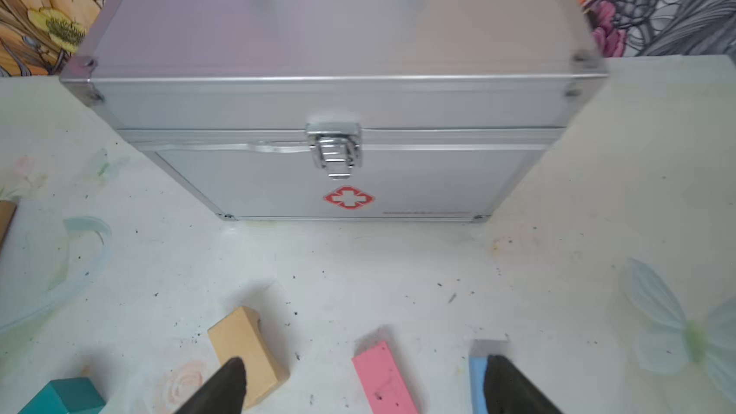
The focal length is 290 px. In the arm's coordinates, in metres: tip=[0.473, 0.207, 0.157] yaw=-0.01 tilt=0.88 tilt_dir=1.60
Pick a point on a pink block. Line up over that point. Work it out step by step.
Pink block: pixel (389, 396)
Spot straight below the gripper: (372, 358)
Error right in the image ≈ 0.011 m
Error up in the image ≈ -0.023 m
Image right, in the arm's axes = (cos(yaw), sin(yaw)) = (cos(-0.01), sin(-0.01)) = (1.000, -0.010)
Image up, in the arm's axes = (-sin(yaw), cos(yaw)) = (0.010, 1.000)
Move = error right × image right + error up × image up = 0.011 × (1.000, -0.010) + (-0.023) × (0.010, 1.000) = (0.011, -0.023) m
Goal = tip + move = (0.473, 0.207) + (0.011, -0.023) = (0.484, 0.184) m
Distance to move = √(0.011² + (-0.023)²) = 0.025 m
Lined up already (within 0.02 m)? 0.025 ≥ 0.02, so no
